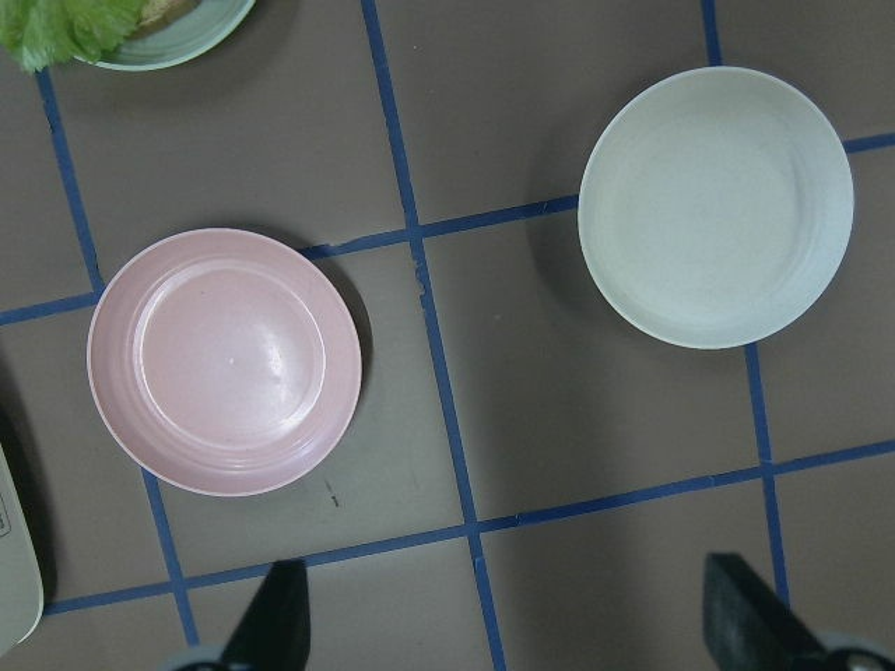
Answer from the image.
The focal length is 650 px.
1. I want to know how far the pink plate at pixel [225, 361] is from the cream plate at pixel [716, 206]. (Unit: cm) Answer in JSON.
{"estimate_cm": 39.4}
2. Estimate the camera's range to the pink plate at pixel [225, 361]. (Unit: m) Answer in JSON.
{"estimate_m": 0.505}
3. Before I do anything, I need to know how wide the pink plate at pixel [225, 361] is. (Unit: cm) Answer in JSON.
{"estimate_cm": 20.4}
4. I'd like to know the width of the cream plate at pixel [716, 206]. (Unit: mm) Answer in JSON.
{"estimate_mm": 201}
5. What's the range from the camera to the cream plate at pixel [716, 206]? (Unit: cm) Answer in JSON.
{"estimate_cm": 48.9}
